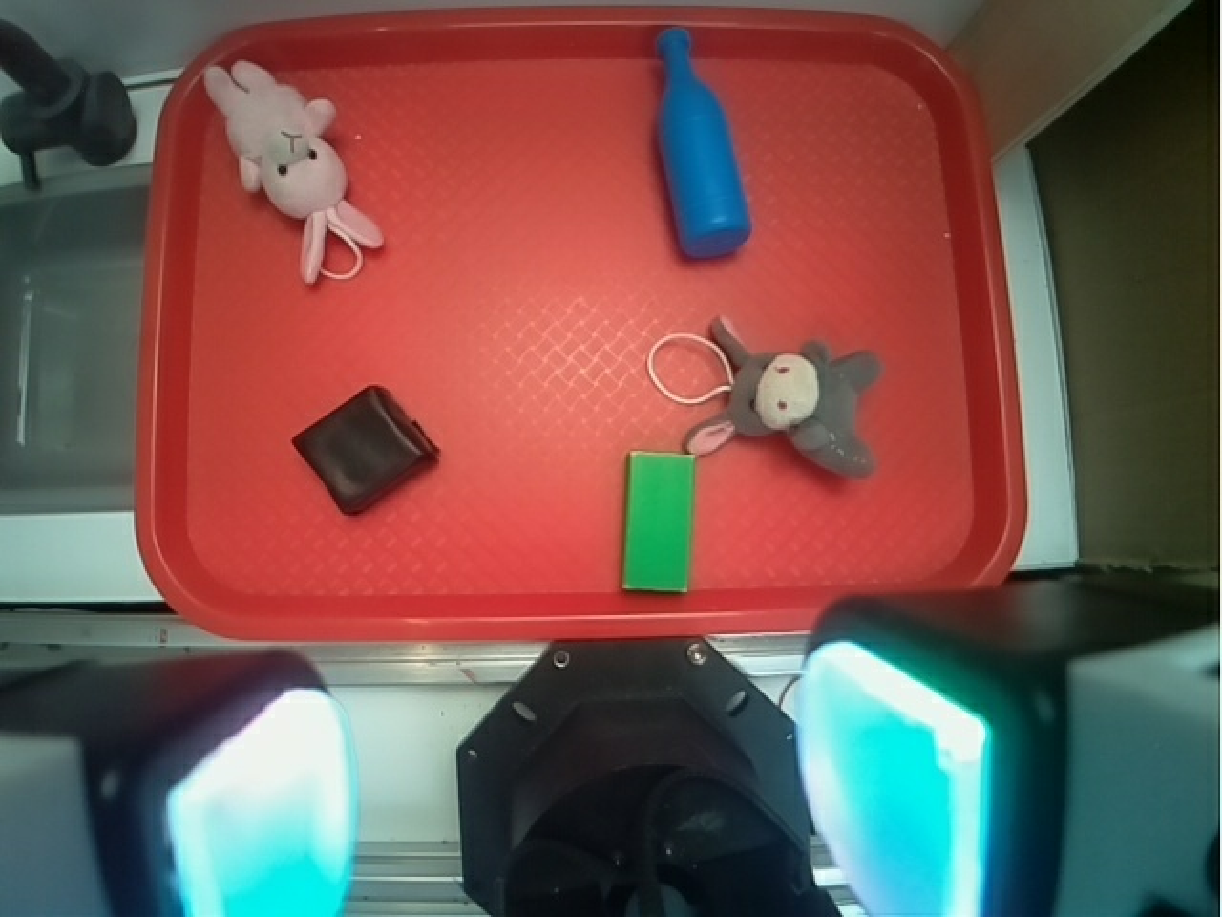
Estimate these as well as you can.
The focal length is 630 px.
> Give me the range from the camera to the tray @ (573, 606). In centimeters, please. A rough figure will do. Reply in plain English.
The range from the camera to the tray @ (573, 606) is 28 cm.
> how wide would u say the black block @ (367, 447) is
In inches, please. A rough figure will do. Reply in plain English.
A gripper closing on the black block @ (367, 447) needs an opening of about 2 in.
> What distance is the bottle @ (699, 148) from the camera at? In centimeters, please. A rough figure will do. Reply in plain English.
The distance from the camera to the bottle @ (699, 148) is 28 cm.
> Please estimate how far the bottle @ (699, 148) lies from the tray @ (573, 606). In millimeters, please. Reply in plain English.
As the crow flies, the bottle @ (699, 148) to the tray @ (573, 606) is 212 mm.
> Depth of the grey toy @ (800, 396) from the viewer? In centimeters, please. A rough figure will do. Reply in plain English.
The grey toy @ (800, 396) has a depth from the camera of 26 cm.
